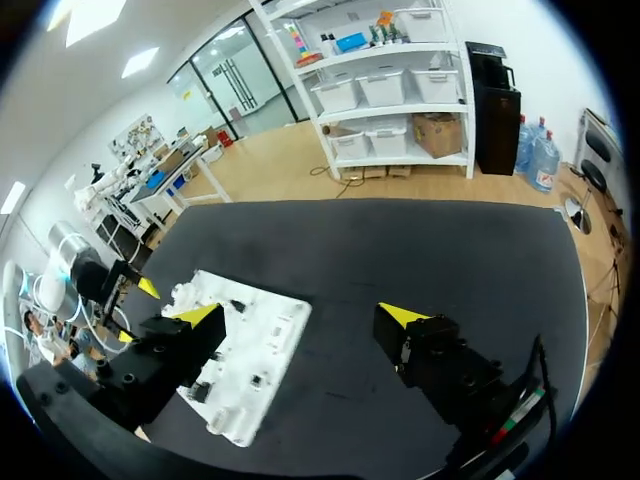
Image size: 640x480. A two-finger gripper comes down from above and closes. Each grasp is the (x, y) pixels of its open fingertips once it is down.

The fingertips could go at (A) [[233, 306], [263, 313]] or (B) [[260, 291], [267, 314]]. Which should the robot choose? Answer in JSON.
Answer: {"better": "A", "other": "misses"}

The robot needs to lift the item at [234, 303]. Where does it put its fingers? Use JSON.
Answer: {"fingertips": [[243, 321], [250, 302]]}

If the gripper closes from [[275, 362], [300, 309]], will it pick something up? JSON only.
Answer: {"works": true}

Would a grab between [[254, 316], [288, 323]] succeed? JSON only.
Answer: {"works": false, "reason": "finger_hits_object"}

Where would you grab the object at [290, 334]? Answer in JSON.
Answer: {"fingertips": [[276, 364], [298, 307]]}

